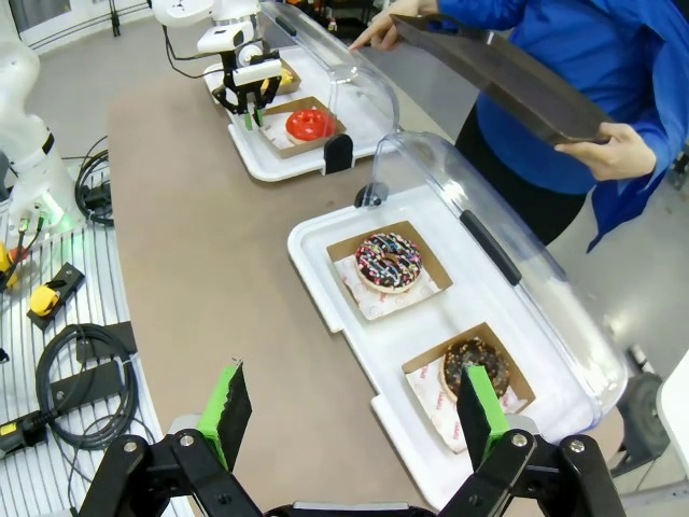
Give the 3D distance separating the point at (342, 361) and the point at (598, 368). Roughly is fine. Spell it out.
thirty-one centimetres
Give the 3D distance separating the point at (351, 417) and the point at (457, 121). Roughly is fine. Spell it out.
two hundred thirty-seven centimetres
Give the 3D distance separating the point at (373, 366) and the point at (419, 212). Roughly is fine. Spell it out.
twenty-nine centimetres
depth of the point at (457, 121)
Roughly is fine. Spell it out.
two hundred forty centimetres
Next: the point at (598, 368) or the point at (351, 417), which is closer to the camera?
the point at (598, 368)
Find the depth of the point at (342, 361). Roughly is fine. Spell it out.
fifty centimetres
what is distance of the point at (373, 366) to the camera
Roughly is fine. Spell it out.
forty-eight centimetres
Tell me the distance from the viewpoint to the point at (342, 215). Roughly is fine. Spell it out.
sixty centimetres
